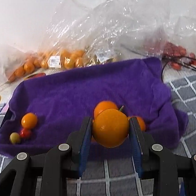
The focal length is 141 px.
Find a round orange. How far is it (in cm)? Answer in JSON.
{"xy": [111, 128], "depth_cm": 10.3}
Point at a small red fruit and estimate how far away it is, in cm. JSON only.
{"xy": [26, 133], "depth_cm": 21.9}
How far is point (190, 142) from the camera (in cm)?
18.6
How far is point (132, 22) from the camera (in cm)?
30.8
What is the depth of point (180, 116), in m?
0.219
